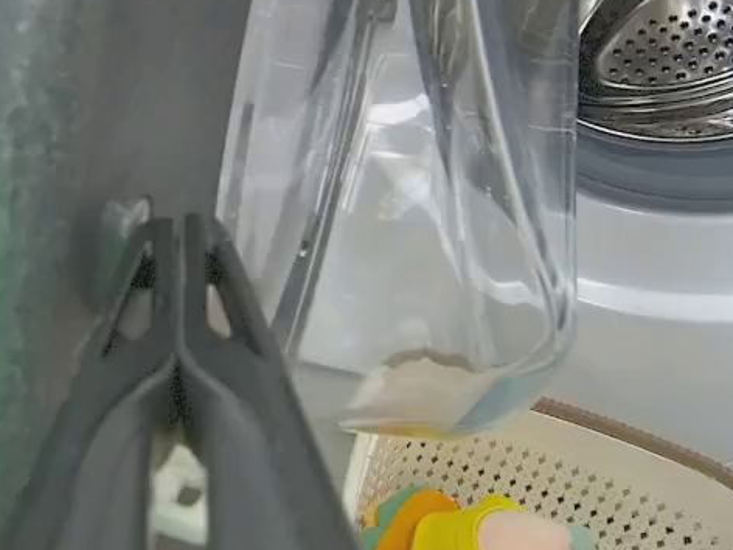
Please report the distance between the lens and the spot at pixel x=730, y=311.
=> 60.2cm
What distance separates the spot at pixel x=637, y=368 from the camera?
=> 64.0cm
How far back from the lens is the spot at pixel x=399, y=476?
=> 67.4cm
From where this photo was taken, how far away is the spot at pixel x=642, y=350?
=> 63.0cm
